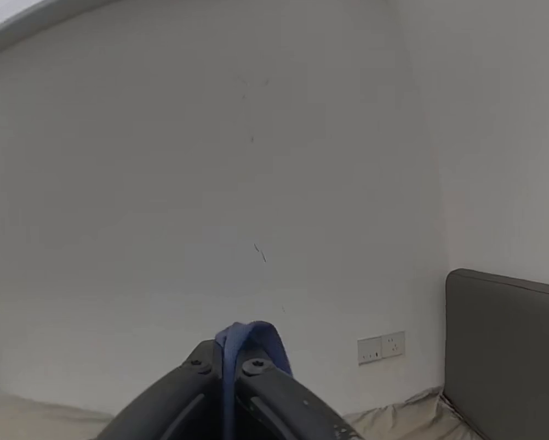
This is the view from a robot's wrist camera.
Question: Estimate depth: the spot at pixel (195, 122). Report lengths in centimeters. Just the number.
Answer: 104.9

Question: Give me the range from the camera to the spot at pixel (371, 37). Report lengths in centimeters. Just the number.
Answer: 106.1

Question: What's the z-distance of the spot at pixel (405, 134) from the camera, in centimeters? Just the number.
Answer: 104.3

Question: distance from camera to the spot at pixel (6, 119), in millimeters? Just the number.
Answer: 1055

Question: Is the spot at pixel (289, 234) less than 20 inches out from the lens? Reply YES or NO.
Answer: NO

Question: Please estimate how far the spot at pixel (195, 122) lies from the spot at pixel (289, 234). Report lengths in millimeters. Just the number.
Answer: 516

